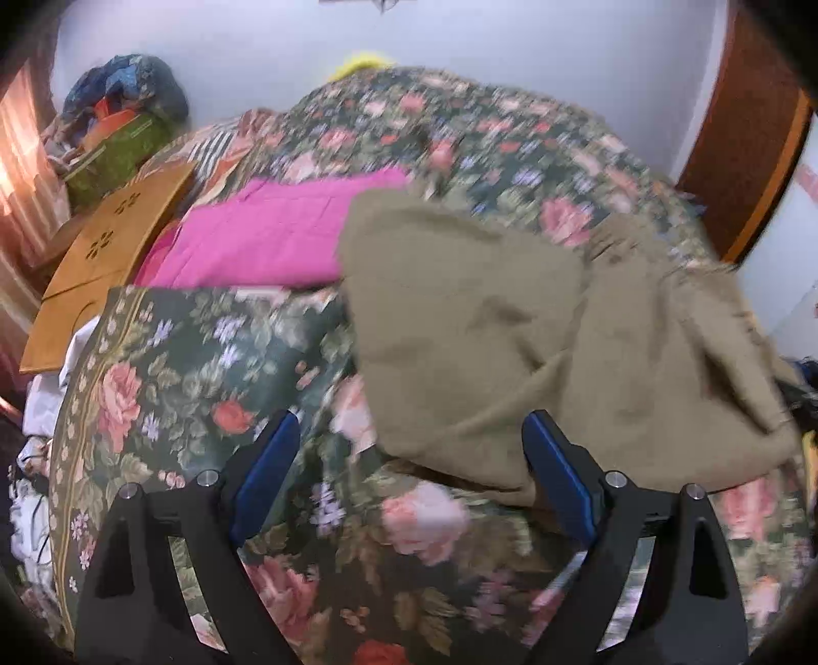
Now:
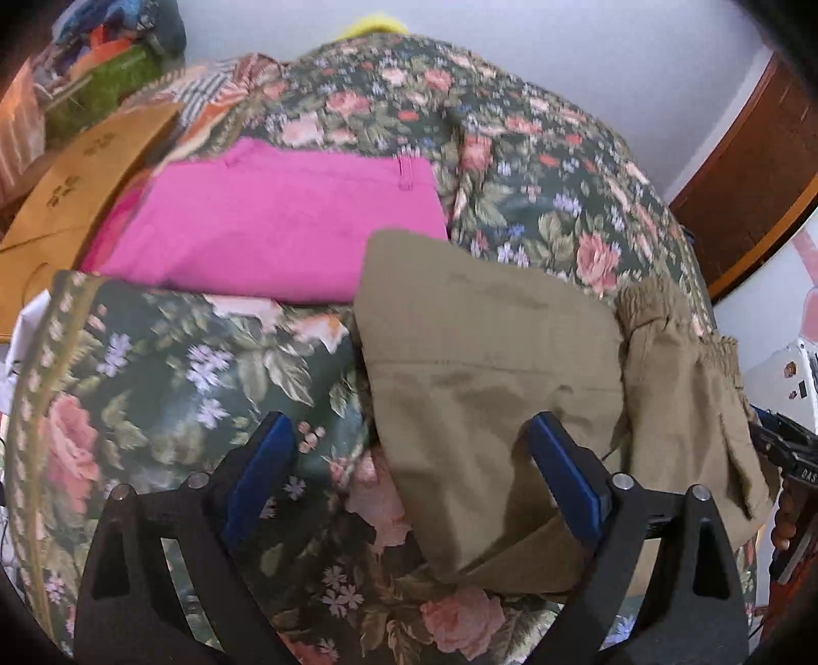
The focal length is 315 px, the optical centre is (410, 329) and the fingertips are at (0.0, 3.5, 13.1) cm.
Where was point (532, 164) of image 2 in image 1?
[492, 153]
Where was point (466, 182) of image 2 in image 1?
[432, 179]
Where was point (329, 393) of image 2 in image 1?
[320, 344]
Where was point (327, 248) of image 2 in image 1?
[320, 245]
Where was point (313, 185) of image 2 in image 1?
[308, 205]
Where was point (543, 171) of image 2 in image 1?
[502, 156]
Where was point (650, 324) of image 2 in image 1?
[604, 251]
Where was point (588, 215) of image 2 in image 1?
[548, 184]
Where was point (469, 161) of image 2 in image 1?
[433, 163]
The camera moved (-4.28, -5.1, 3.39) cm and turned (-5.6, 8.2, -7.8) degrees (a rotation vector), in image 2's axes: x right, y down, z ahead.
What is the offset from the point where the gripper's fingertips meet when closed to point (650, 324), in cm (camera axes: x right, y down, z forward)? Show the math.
Match in image 1: (604, 251)
Lens distortion: too large to triangulate
Depth by eye ≈ 15.2 cm
Right of the camera ≈ 14.7 cm
Down from the camera ≈ -0.4 cm
From the fingertips = (right, down, depth) - fingertips = (14.7, -0.4, 15.2) - (0.0, 3.5, 13.1) = (14.7, -3.9, 2.1) cm
Between the fingers? no
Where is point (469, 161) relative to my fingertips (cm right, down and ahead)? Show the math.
Match in image 1: (433, 163)
Lens distortion: large, but it has little effect on this depth
Without the rotation = (433, 163) rotated by (5.6, -8.2, 7.8) degrees = (414, 124)
Disparity in x = 414 - 469 = -55 px
Pixels from centre = 414 - 410 = 4 px
Depth = (focal length × move right - pixels from centre × move ahead) / disparity = (315 × (-4.28) - 4 × 3.39) / (-55) = (-1348.2 - 13.56) / (-55) = -1361.76 / (-55) = 24.8 cm
Right of the camera ≈ 5.2 cm
Down from the camera ≈ -14.9 cm
From the fingertips = (right, down, depth) - fingertips = (5.2, -14.9, 24.8) - (0.0, 3.5, 13.1) = (5.2, -18.4, 11.7) cm
Between the fingers? no
